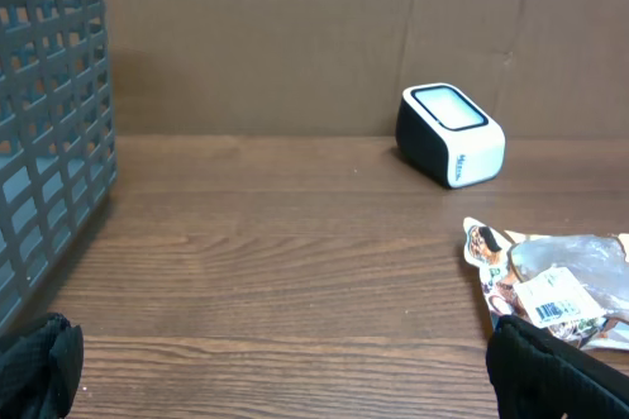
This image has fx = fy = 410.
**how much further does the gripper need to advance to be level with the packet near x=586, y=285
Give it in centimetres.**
16.3

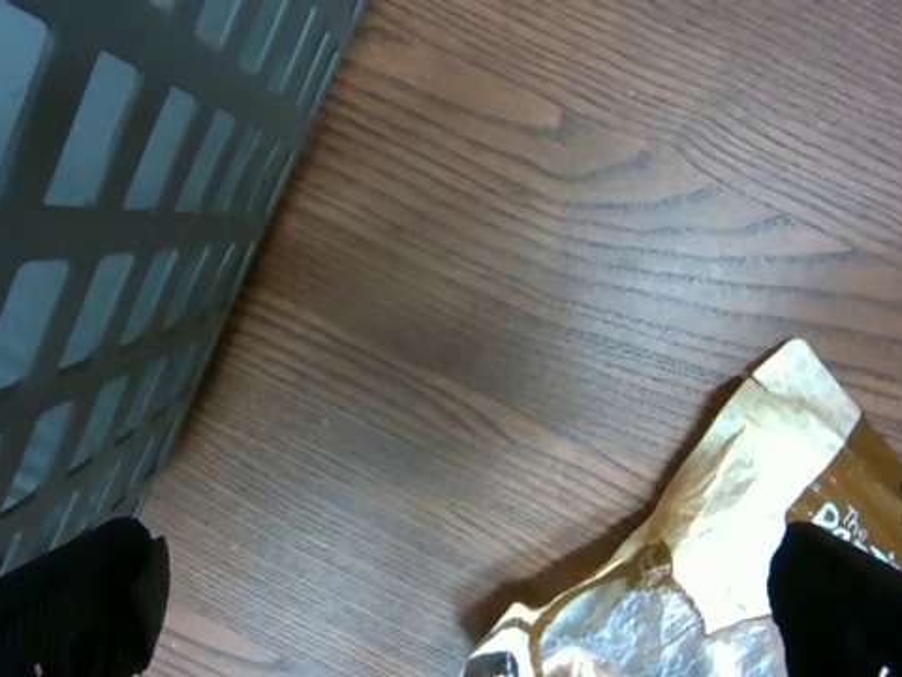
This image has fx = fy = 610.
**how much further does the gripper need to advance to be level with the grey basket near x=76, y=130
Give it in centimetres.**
2.9

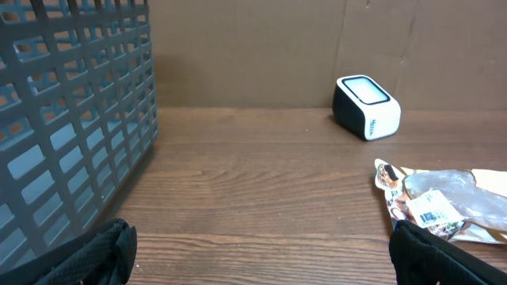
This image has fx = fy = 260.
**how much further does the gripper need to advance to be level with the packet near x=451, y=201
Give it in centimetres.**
16.3

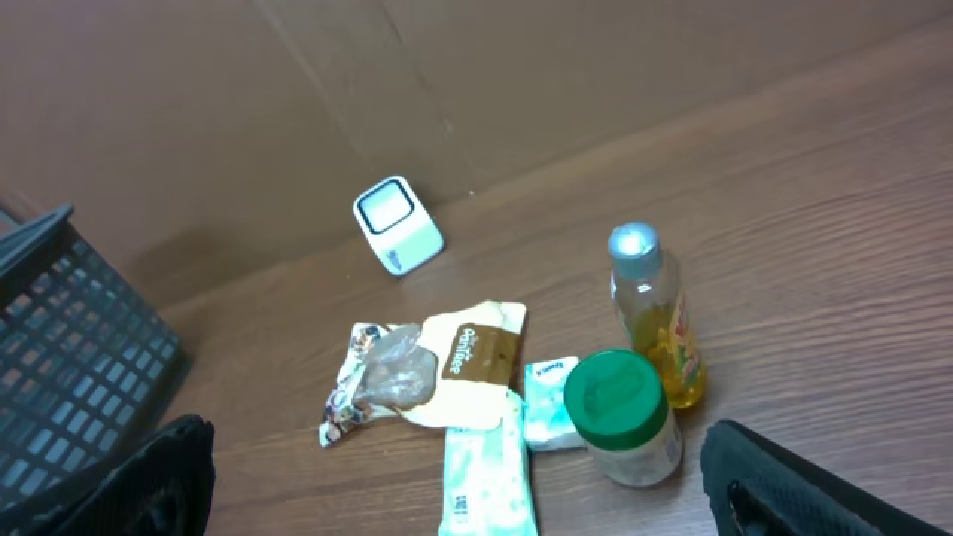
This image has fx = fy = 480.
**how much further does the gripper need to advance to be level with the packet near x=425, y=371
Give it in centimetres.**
32.2

